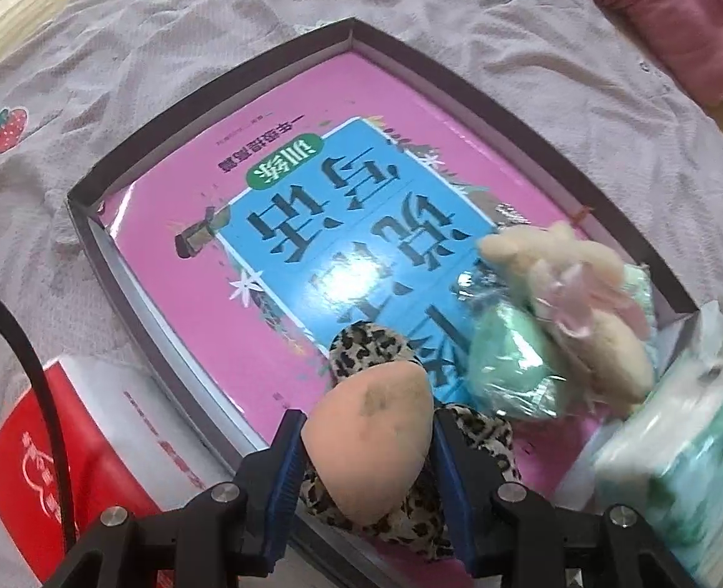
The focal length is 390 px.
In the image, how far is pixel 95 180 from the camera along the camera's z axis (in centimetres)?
17.4

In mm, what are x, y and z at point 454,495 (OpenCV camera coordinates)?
(22, 47, 80)

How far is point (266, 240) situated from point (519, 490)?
0.161 meters

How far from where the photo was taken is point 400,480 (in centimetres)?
9.5

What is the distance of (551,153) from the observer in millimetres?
192

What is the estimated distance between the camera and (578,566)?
5.6 cm

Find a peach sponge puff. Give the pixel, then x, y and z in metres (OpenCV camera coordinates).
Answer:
(368,443), at (0.002, 0.039, 0.096)

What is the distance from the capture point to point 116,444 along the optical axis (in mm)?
88

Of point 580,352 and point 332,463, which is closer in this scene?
point 332,463

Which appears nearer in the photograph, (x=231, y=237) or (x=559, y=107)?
(x=231, y=237)

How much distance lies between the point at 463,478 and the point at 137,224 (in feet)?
0.662

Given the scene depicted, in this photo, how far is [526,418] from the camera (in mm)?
131

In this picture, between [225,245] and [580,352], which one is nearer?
[580,352]

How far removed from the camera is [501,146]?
8.48 inches

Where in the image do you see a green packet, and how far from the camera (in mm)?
[512, 374], 132 mm

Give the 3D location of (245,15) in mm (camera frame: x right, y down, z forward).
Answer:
(-102, -245, 259)

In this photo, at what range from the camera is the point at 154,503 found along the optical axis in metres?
0.083

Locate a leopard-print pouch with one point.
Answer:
[412,506]

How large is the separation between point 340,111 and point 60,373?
207 millimetres

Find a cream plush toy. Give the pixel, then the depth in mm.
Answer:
(574, 307), 121 mm

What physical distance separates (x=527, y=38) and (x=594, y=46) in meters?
0.086

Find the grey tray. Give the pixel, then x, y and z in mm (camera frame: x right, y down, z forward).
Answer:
[226, 88], at (-85, -129, 205)
